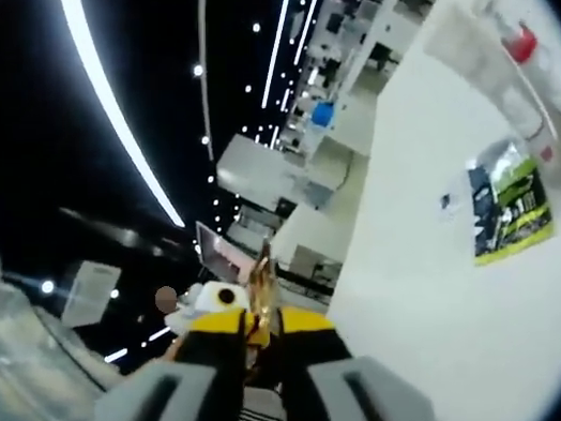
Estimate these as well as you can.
### Using depth, how far is the spot at pixel (354, 100) from the spot at pixel (380, 181)? Measure in metres.
2.10m

### What depth does the camera see the spot at pixel (380, 181) at? Measure in metres.
0.59m

### quick check: the spot at pixel (340, 123) or the spot at pixel (354, 100) closer to cam?
The spot at pixel (354, 100)

### Estimate the extra distance from the camera to the spot at pixel (238, 203) compared with the spot at pixel (257, 16). Measure in metres.
2.48m

### distance camera the spot at pixel (230, 266)
Measure in metres.
0.74m

